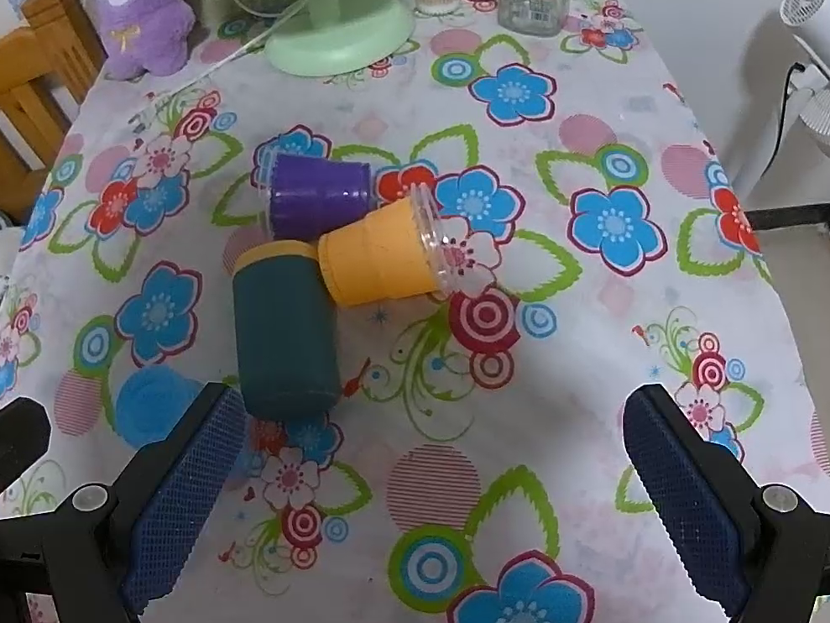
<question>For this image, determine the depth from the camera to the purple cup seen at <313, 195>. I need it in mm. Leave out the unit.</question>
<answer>360</answer>
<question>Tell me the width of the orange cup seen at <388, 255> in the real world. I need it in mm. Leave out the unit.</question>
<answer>58</answer>
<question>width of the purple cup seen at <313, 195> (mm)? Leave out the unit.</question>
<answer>77</answer>
